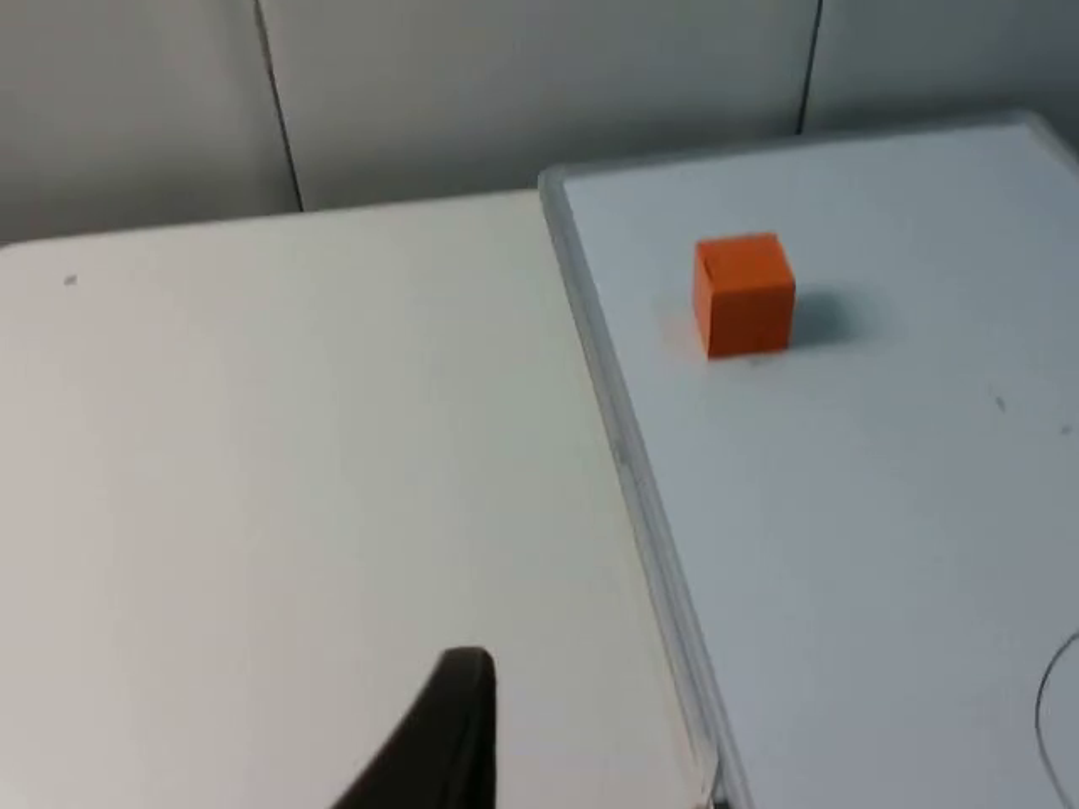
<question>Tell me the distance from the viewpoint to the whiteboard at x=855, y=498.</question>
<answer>54.8 centimeters</answer>
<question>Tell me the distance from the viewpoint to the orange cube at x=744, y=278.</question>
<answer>59.7 centimeters</answer>
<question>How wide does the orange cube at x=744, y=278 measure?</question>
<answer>6.4 centimeters</answer>
